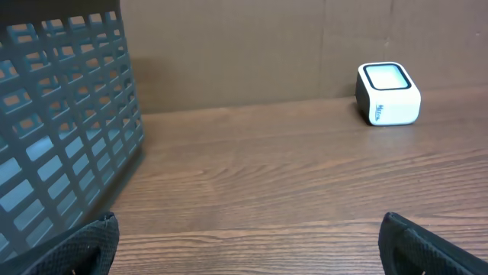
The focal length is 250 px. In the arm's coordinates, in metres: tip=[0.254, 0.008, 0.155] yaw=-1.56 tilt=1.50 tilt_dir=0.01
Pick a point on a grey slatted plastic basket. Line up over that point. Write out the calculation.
Grey slatted plastic basket: at (72, 134)
Where the gripper would land: below the picture
Error right in the picture ~ -0.184 m
Error up in the picture ~ 0.158 m
Picture right, in the arm's axes = (cos(yaw), sin(yaw)) = (cos(-1.56), sin(-1.56)) = (0.011, -1.000)
Picture up, in the arm's axes = (-sin(yaw), cos(yaw)) = (1.000, 0.011)
Move = error right * picture right + error up * picture up = -0.184 * (0.011, -1.000) + 0.158 * (1.000, 0.011) = (0.156, 0.186) m
Goal = tip + move = (0.254, 0.008) + (0.156, 0.186) = (0.410, 0.194) m
Length of the move = sqrt(0.156**2 + 0.186**2) = 0.243 m
Already lined up (within 0.02 m)? 0.243 >= 0.02, so no
